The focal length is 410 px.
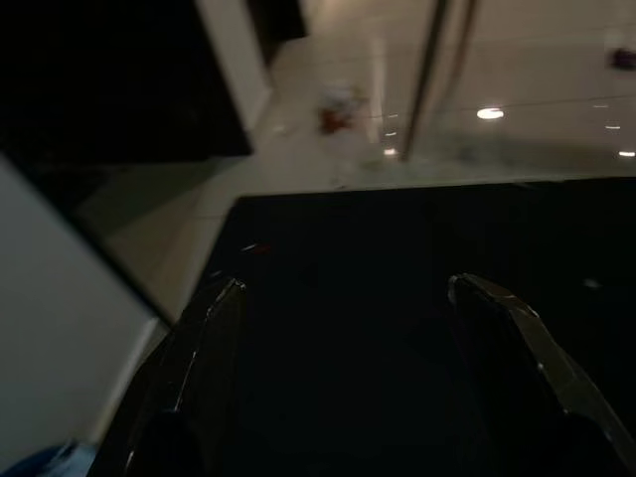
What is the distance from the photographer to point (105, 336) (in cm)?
89.2

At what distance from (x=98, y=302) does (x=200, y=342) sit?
934 millimetres

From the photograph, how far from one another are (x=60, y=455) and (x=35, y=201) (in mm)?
460

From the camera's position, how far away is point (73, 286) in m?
0.835

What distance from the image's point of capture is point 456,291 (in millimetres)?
116

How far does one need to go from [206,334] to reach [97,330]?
0.936m

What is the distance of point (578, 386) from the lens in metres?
0.068

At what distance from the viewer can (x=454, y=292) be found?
0.121 meters

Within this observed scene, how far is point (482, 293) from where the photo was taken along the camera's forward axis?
0.306 feet

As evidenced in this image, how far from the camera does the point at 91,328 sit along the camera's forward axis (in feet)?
2.838

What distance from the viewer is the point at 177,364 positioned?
0.240 ft

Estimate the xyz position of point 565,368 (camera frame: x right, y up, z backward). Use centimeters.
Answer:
(4.3, -2.3, -7.1)

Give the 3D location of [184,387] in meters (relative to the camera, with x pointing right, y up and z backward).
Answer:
(-0.024, -0.026, -0.070)

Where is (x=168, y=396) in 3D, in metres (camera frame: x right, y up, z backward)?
(-0.025, -0.026, -0.067)

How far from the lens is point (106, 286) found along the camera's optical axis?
0.901m
